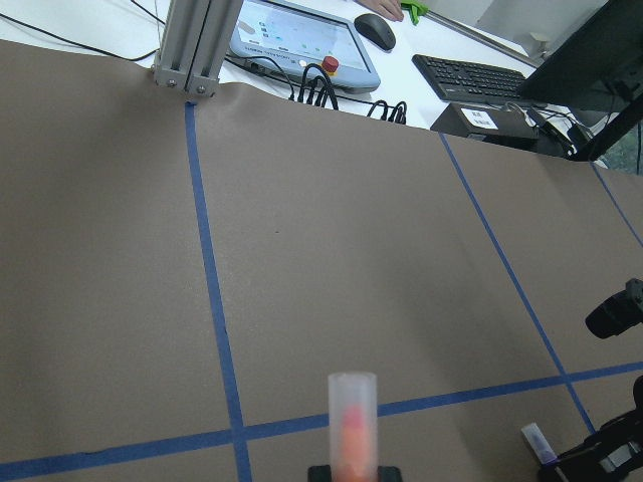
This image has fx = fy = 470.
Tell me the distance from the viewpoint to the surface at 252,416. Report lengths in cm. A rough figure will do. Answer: around 35 cm
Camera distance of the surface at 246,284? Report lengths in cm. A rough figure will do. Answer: around 42 cm
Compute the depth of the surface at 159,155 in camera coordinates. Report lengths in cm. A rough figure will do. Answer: around 46 cm
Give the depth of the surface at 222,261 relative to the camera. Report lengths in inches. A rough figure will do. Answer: around 17 in
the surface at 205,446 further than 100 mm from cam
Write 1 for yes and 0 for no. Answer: 1
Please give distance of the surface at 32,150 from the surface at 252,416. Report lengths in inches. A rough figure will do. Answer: around 12 in
